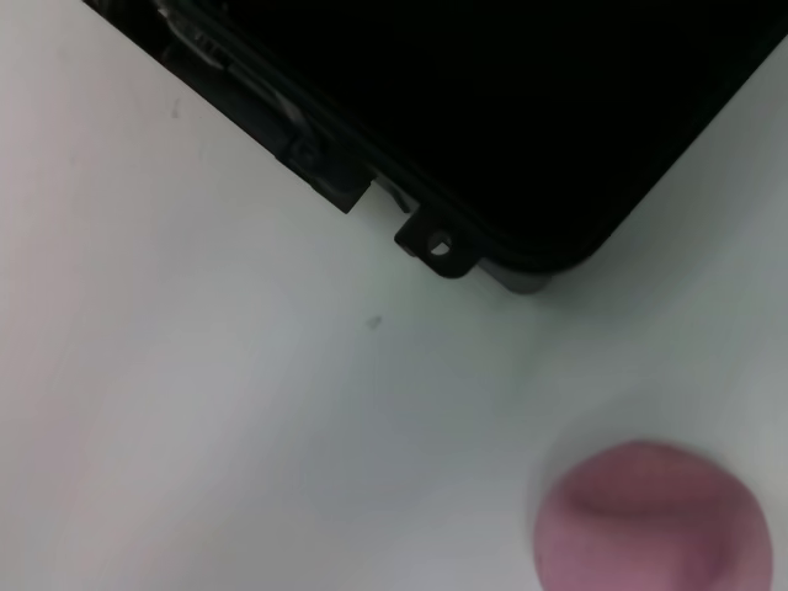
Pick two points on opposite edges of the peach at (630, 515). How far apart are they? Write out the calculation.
True size: about 7.2 cm
Edge pixels: (537, 515), (763, 515)
Apparent size = 763 - 537 = 226 px
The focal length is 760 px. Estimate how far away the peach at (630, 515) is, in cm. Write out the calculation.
Distance = focal length * true size / apparent size = 760 * 7.2 / 226 = 24.2 cm
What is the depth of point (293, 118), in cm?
21.5
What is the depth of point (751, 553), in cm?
24.2
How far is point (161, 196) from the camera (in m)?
0.301
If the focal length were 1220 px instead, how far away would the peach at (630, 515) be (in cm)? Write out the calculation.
Distance = focal length * true size / apparent size = 1220 * 7.2 / 226 = 38.9 cm
